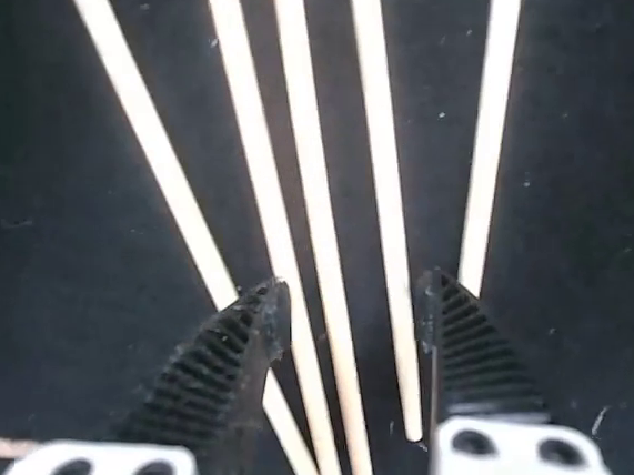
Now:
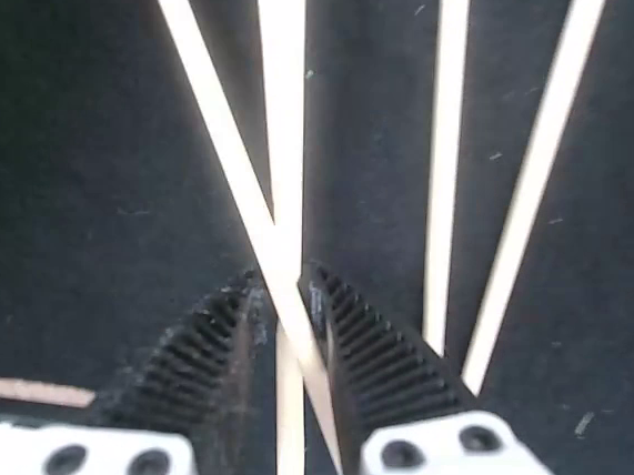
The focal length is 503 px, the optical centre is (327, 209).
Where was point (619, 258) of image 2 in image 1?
[621, 222]
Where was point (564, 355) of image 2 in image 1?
[565, 345]
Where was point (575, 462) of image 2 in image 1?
hidden
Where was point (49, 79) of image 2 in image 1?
out of view
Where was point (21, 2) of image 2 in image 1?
out of view
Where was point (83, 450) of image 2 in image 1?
on the gripper
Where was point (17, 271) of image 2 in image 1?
out of view
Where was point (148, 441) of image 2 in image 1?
on the gripper
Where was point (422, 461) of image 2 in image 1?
on the gripper
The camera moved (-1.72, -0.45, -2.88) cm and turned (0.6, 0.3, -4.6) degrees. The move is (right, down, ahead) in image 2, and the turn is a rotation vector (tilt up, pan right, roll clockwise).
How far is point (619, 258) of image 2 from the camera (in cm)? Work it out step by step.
In image 1: (621, 222)
Lens distortion: small
Corrected for the turn = (621, 222) rotated by (-0.6, -0.3, 4.6) degrees = (615, 251)
Disparity in y = 251 - 258 = -7 px, too small to triangulate
Depth ~ 16.0 cm
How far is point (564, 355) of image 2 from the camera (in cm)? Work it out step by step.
In image 1: (565, 345)
Lens distortion: small
Corrected for the turn = (565, 345) rotated by (-0.6, -0.3, 4.6) degrees = (551, 369)
Disparity in y = 369 - 355 = 14 px
Pixels from centre = 369 - 209 = 160 px
Depth = (focal length * move down - pixels from centre * move ahead) / disparity = (503 * (-0.45) - 160 * (-2.88)) / 14 = (-226.35 - (-460.8)) / 14 = 234.45 / 14 = 16.7 cm
